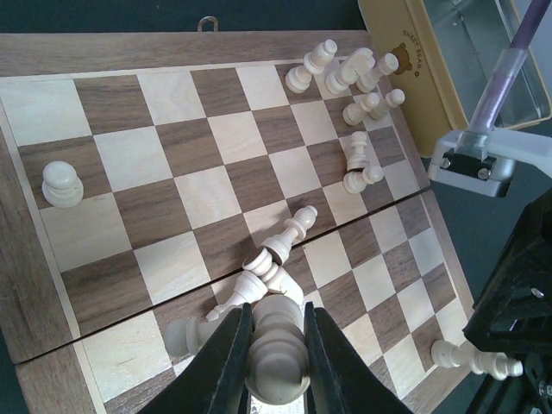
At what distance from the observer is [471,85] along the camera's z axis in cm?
39.8

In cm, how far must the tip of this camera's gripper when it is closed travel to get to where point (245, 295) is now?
7.6

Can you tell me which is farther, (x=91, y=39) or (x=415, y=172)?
(x=415, y=172)

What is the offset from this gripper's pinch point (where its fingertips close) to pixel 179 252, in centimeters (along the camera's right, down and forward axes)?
(-5.0, -1.1, 7.6)

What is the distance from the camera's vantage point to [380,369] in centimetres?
21.9

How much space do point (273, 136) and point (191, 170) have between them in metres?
0.060

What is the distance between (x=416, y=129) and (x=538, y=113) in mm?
185

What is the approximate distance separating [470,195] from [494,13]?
223 mm

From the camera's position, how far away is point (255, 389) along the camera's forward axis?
0.054 metres

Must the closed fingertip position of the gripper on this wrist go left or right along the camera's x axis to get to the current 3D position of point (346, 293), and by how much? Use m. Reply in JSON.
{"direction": "right", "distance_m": 0.043}

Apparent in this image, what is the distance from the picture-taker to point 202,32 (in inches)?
8.14

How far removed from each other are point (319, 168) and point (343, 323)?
0.332ft

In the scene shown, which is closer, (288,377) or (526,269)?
(288,377)

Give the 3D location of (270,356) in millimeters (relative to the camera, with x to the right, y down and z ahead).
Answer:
(-1, 29, 65)

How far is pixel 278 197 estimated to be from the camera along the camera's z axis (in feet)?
0.679

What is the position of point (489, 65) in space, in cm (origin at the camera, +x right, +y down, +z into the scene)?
(25.9, -17.6, 40.8)

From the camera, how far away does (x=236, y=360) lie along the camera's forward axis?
63 mm

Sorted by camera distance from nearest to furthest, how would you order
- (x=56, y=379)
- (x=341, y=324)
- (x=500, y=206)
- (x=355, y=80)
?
(x=56, y=379) → (x=341, y=324) → (x=355, y=80) → (x=500, y=206)

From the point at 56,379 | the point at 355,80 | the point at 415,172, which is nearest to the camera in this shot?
the point at 56,379

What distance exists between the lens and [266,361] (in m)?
0.066

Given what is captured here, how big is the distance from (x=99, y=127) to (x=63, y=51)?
4.1 cm

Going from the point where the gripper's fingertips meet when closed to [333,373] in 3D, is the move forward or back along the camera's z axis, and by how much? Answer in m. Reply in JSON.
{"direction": "back", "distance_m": 0.039}

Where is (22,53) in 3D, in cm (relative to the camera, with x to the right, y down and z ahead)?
(-11.9, -7.3, 15.6)

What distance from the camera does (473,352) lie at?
22.8 centimetres

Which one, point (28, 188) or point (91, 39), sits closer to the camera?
point (28, 188)

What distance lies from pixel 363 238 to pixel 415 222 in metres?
0.057

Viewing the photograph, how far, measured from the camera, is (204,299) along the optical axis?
0.173 meters
